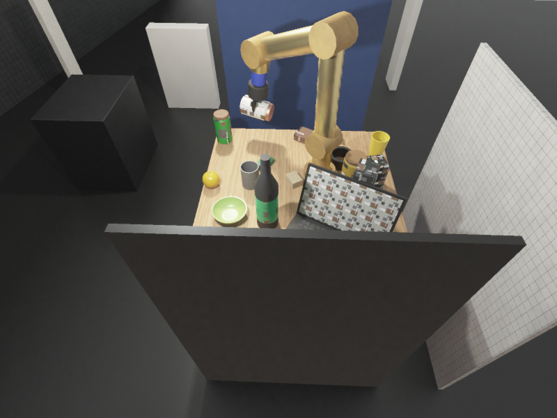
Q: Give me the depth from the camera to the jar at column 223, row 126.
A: around 1.353 meters
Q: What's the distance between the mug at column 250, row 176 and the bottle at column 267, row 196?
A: around 0.232 meters
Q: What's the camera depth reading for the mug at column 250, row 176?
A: around 1.193 meters
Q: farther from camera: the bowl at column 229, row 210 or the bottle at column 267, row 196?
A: the bowl
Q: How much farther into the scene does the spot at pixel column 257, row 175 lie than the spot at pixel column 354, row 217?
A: around 0.160 meters
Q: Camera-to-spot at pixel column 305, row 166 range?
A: around 1.284 meters
